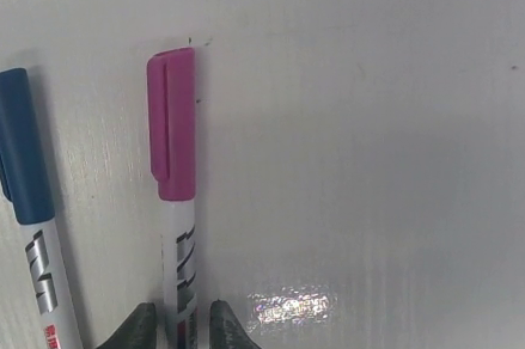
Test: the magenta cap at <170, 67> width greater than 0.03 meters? No.
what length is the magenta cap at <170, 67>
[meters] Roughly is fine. Roughly 0.04 meters at its longest.
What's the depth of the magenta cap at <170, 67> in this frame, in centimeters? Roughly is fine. Depth: 12 centimeters.
